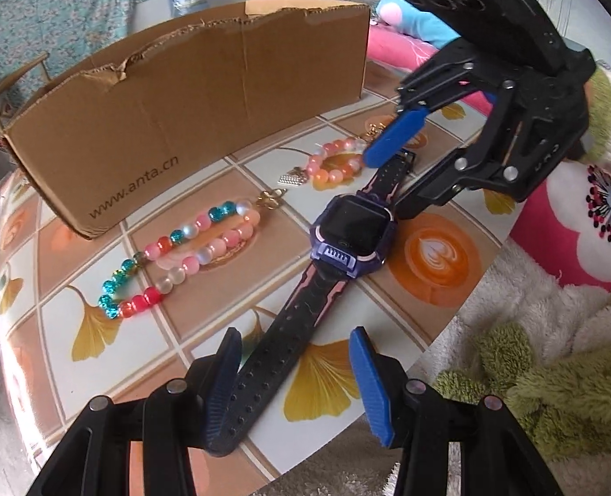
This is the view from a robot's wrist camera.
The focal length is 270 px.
Tell me the distance from the camera to point [442, 220].
A) 0.316 m
B) 0.612 m
C) 1.186 m
D) 0.163 m
Answer: D
How far is point [112, 308] from me, looking through this camera?
A) 0.121 m
B) 0.081 m
C) 0.055 m
D) 0.180 m
Answer: A
I'd like to know the distance between point [112, 308] and point [382, 51].
A) 0.528 m
B) 0.929 m
Answer: A
what depth is point [246, 473] at
A) 0.054 m
B) 0.085 m
Answer: B
camera to point [135, 379] distance pls
A) 0.106 m
B) 0.018 m
C) 0.059 m
D) 0.033 m
Answer: A
What's the camera depth reading for point [433, 193]?
A) 0.090 m
B) 0.063 m
C) 0.128 m
Answer: C
